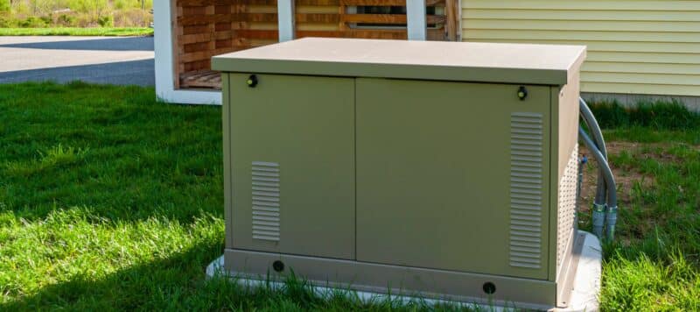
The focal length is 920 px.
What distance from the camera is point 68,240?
15.1ft

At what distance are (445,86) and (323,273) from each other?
0.91 metres

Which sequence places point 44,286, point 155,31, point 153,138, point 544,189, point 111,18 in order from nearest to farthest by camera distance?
point 544,189
point 44,286
point 153,138
point 155,31
point 111,18

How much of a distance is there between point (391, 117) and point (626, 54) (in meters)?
5.94

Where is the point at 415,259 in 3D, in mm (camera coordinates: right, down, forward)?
(254, 404, 3586)

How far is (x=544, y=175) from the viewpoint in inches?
131

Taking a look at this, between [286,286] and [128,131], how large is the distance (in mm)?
4338

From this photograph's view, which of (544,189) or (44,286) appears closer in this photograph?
(544,189)

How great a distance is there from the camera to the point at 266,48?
4066mm

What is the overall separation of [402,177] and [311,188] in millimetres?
372

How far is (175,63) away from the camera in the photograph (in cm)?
961

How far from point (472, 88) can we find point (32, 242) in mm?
2481

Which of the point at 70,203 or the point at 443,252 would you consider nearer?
the point at 443,252

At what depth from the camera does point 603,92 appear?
8.92 metres

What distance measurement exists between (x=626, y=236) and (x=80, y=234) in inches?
110

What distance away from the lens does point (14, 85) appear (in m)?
10.7

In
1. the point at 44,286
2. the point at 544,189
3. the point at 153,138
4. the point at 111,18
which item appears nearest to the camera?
the point at 544,189

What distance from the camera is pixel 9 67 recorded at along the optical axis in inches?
544

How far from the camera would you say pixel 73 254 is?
446cm

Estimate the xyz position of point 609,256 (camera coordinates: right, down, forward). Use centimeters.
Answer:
(119, 46, 424)

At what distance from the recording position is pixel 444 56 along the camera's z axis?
3711 millimetres

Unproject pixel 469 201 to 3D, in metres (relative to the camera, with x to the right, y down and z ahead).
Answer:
(0.45, 0.17, 3.46)

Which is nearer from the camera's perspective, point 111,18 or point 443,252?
point 443,252
